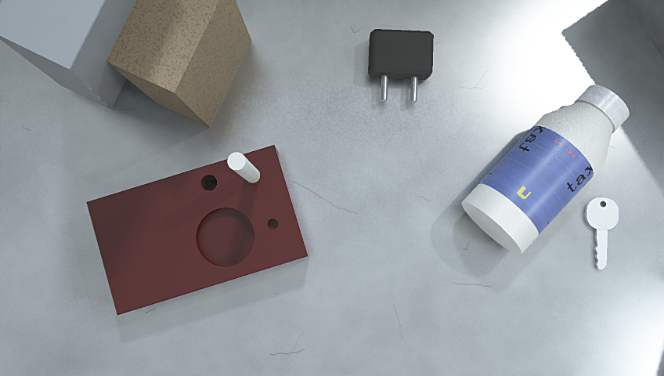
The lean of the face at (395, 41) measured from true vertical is 90°.
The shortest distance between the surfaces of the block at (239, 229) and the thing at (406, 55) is 2.9 in.
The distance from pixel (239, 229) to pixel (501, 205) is 6.2 in.
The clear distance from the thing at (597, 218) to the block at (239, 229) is 7.0 in.
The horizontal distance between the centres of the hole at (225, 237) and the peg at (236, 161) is 1.6 in.
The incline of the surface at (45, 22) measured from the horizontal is 15°.
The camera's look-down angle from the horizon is 85°.
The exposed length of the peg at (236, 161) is 2.5 in.
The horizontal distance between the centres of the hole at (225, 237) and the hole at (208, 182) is 1.3 in.
